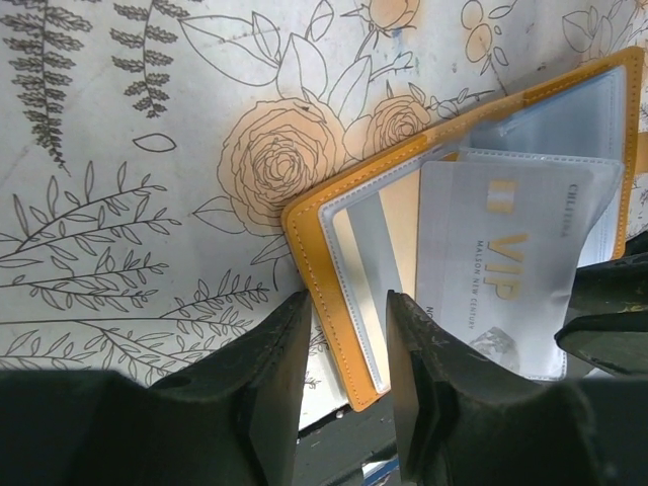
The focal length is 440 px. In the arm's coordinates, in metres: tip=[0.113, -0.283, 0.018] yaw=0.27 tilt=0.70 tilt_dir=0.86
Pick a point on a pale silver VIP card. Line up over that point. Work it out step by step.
Pale silver VIP card: pixel (510, 207)
Spot straight below the gripper: (343, 297)
Error right in the picture ≈ 0.052 m
Error up in the picture ≈ 0.030 m
Picture right, in the arm's axes = (cos(yaw), sin(yaw)) = (cos(0.27), sin(0.27)) = (0.964, 0.267)
Picture up, in the arm's axes = (-sin(yaw), cos(yaw)) = (-0.267, 0.964)
Move = error right × picture right + error up × picture up = 0.052 × (0.964, 0.267) + 0.030 × (-0.267, 0.964) = (0.042, 0.043) m
Goal = tip + move = (0.113, -0.283) + (0.042, 0.043) = (0.155, -0.240) m
Length of the move = √(0.042² + 0.043²) = 0.060 m
Lined up before moving (within 0.02 m)? 0.060 ≥ 0.02, so no
